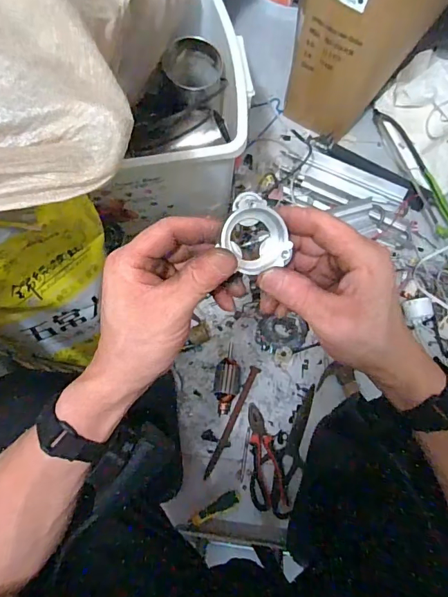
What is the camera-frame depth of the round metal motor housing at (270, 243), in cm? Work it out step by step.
Opposite edges: (252, 192), (252, 276)
True size parallel to the image plane ≈ 5.7 cm
Size in pixels = 276 − 192 = 84 px
Focal length ≈ 420 px
Distance = focal length × true size ÷ size in pixels = 420 × 5.7 ÷ 84 = 28.5 cm
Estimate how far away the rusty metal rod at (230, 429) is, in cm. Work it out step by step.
Opposite edges: (256, 366), (205, 480)
True size parallel to the image plane ≈ 26.1 cm
Size in pixels = √((256 − 205)² + (480 − 366)²) = 125 px
Distance = focal length × true size ÷ size in pixels = 420 × 26.1 ÷ 125 = 87.7 cm
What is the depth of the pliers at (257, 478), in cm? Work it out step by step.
Opposite edges: (256, 406), (274, 514)
True size parallel to the image plane ≈ 22.1 cm
Size in pixels = √((274 − 256)² + (514 − 406)²) = 109 px
Distance = focal length × true size ÷ size in pixels = 420 × 22.1 ÷ 109 = 85.2 cm
